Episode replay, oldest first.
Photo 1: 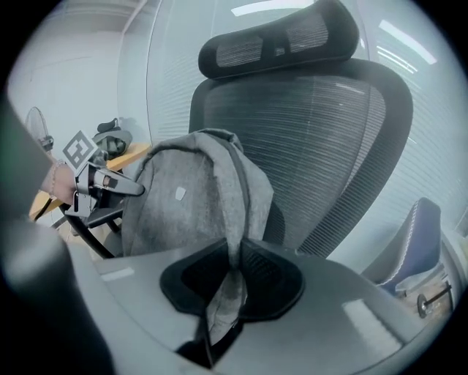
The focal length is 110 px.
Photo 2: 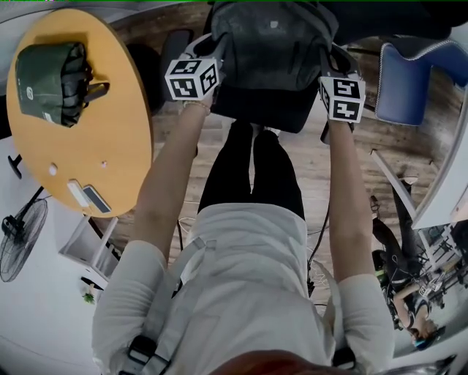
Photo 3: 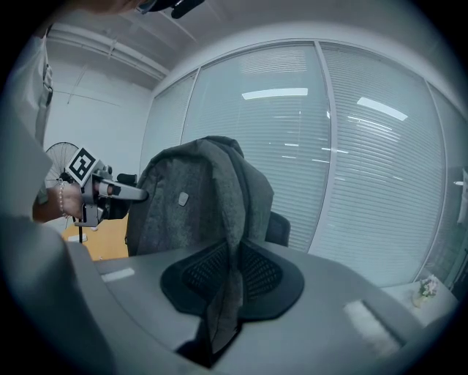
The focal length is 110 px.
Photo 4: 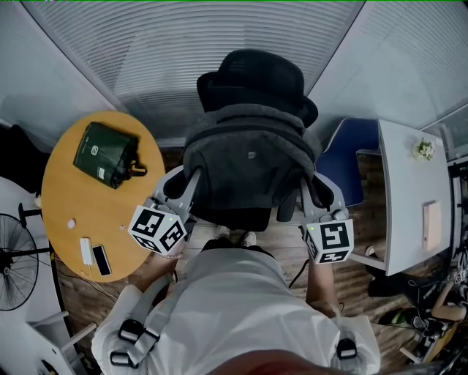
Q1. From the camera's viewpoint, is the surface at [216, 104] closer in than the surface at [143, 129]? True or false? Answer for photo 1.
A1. true

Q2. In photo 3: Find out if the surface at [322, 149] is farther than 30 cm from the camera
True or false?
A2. true

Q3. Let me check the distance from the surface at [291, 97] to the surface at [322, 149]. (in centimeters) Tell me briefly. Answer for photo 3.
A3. Around 33.8 cm.

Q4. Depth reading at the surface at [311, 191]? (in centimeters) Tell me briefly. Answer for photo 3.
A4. Looks like 46.8 cm.

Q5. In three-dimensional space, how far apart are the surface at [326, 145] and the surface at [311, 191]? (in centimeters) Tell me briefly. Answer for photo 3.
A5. 23.9 cm or so.

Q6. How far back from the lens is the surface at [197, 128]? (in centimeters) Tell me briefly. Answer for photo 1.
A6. 33.7 cm.

